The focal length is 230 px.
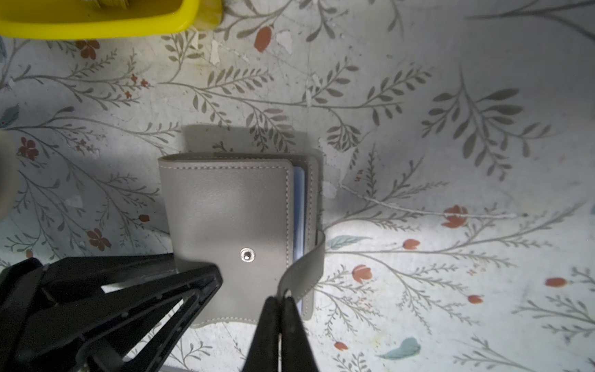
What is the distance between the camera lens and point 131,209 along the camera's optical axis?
0.150 meters

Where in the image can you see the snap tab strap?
(301,266)

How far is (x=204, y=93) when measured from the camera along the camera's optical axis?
120 millimetres

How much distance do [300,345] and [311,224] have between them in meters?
0.064

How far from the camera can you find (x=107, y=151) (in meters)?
0.139

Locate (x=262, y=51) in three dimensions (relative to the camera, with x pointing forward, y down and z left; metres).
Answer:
(0.111, -0.062, 0.018)

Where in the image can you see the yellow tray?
(89, 23)

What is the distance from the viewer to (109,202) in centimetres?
15.1

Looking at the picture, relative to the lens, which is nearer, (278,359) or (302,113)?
(278,359)

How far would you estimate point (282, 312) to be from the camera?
8.4 cm

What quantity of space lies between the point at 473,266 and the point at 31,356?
0.199m

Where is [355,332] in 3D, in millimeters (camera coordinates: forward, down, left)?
(158, 90, -38)

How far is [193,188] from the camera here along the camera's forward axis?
11.4 centimetres

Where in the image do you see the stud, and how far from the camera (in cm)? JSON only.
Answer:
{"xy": [247, 254], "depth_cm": 12.8}

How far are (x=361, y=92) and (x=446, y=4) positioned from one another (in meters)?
0.044

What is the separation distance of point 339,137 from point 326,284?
87 millimetres

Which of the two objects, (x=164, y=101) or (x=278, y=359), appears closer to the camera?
(x=278, y=359)

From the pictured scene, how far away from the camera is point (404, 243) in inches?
5.26

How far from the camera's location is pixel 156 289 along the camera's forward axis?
11.3 cm
